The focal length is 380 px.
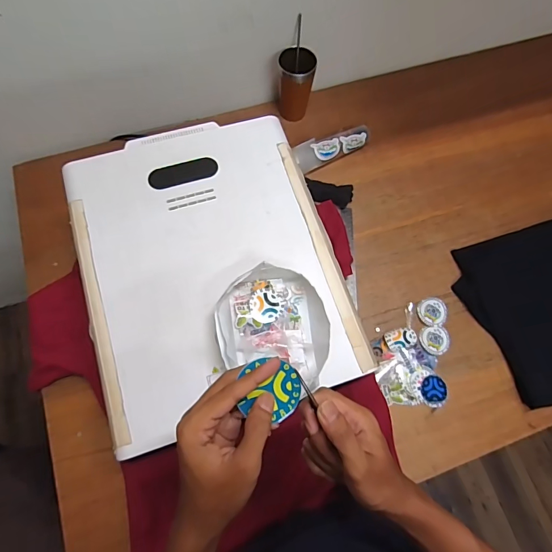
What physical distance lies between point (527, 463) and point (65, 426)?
5.213 feet

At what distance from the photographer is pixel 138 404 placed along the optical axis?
55.1 centimetres

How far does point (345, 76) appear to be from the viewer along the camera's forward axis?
3.321 ft

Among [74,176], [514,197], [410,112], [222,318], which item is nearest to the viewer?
[222,318]

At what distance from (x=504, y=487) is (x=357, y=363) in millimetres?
1258

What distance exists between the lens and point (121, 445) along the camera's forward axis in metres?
0.53

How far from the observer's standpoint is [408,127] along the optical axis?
3.209 feet

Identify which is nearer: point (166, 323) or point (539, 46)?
point (166, 323)

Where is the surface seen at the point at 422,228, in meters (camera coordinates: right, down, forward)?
(0.332, -0.107, 0.859)

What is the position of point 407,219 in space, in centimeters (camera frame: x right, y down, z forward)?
(29.8, -12.9, 86.5)

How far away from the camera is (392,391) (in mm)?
728

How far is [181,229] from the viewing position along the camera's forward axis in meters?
0.65

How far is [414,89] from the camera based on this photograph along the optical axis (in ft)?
3.37

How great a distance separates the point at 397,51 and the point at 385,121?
242mm

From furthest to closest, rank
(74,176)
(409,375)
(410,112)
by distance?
(410,112), (409,375), (74,176)

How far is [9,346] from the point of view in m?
1.48

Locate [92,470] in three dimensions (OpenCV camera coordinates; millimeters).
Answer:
(-326, 346, 676)

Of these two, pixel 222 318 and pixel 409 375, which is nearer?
pixel 222 318

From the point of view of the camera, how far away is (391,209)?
872 millimetres

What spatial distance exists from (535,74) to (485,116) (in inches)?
7.84

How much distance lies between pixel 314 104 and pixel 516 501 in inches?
60.72

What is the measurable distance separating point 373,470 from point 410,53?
3.698 feet

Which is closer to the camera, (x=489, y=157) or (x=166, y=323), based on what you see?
(x=166, y=323)
